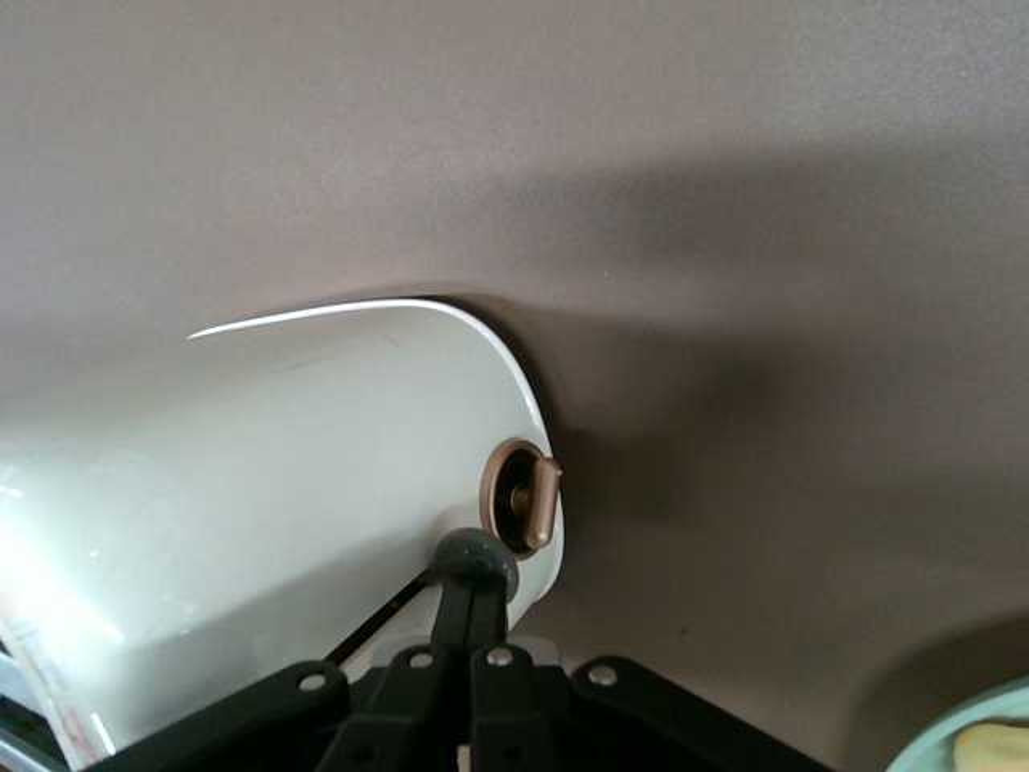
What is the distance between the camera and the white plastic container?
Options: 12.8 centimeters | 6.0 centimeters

12.8 centimeters

